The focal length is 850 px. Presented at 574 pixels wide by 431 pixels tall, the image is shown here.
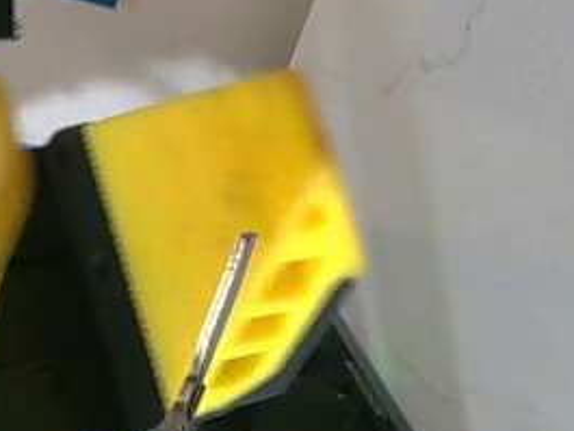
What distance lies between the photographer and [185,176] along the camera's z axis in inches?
5.30

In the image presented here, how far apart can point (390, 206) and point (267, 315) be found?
34.4 cm

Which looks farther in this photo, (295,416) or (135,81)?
(135,81)

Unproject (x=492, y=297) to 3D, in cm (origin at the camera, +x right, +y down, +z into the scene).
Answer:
(8.6, 3.5, 38.5)

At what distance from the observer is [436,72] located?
0.461 meters

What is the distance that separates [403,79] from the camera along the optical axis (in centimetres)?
48.9

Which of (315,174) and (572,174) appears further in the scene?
(572,174)

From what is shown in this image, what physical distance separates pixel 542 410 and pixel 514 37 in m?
0.167

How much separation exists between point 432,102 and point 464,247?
8.8cm

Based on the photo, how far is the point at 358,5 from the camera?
559mm

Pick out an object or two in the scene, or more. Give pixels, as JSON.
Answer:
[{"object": "key", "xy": [213, 328]}]

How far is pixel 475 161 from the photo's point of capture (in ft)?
1.359

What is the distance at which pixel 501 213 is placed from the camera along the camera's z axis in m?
0.390

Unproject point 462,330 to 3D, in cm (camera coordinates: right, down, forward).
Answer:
(7.6, 5.1, 39.8)

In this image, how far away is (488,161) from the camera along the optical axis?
40.6 cm

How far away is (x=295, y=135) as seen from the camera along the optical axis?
0.119 metres

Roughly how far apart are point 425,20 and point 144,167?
1.210 ft

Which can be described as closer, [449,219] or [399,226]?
[449,219]
